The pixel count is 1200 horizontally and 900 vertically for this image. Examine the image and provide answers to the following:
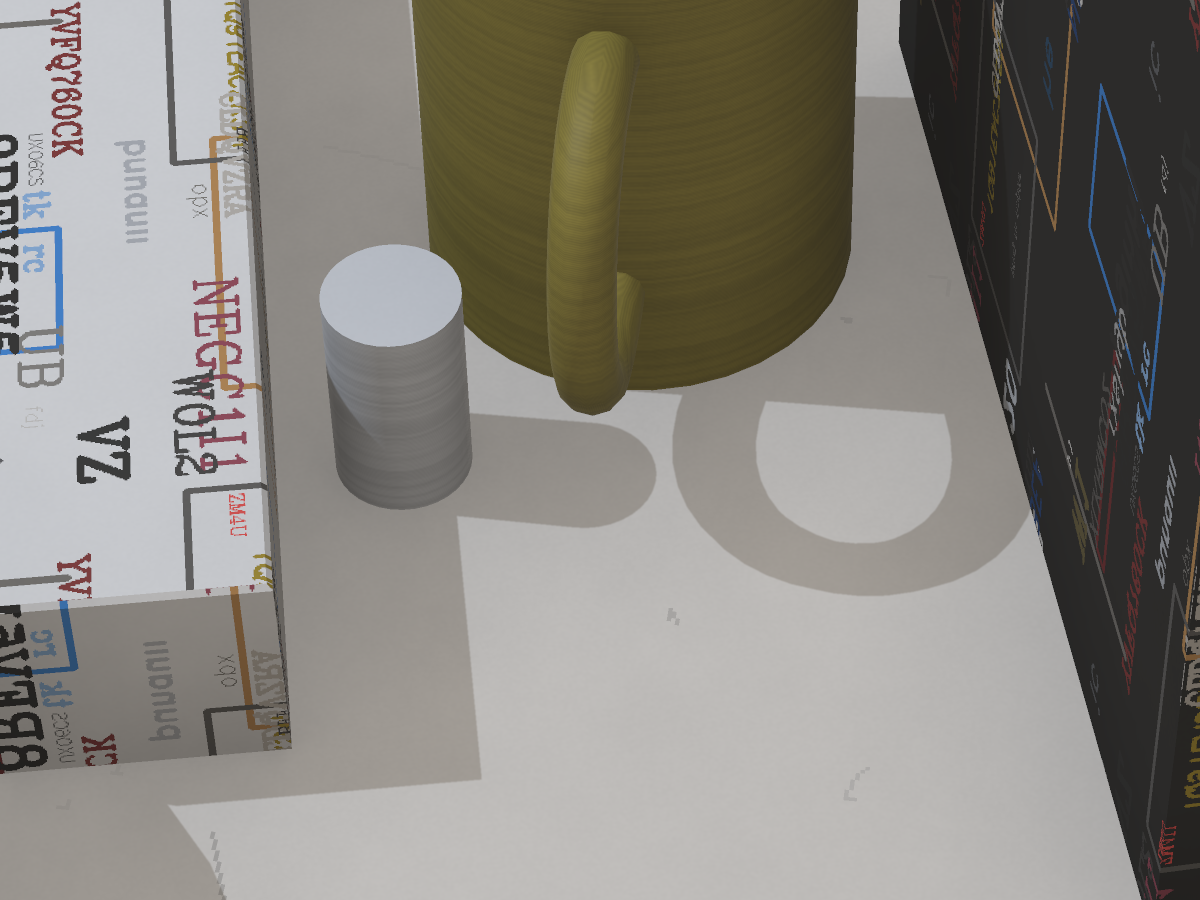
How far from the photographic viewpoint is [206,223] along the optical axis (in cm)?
65.9

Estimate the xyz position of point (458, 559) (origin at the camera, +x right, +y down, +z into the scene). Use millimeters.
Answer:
(-21, 17, 662)

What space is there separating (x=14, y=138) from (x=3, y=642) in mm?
95

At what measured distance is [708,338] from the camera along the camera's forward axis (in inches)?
26.71

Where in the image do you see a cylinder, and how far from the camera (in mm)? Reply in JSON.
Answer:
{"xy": [397, 376], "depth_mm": 647}

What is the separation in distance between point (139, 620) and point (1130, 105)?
158 millimetres

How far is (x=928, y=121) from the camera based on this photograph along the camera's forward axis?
71.5cm

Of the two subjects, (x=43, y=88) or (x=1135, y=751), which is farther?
(x=43, y=88)

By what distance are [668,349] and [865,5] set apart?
9.5 cm

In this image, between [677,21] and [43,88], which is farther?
[43,88]

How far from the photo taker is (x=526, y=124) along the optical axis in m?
0.65

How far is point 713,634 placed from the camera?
651 mm

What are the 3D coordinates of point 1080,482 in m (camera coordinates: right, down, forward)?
(0.068, 0.005, 0.623)

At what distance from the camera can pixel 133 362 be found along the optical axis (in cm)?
64.0

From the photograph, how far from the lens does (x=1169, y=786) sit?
0.59 meters

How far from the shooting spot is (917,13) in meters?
0.71

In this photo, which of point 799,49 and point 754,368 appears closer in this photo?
point 799,49

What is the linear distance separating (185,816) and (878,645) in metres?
0.10
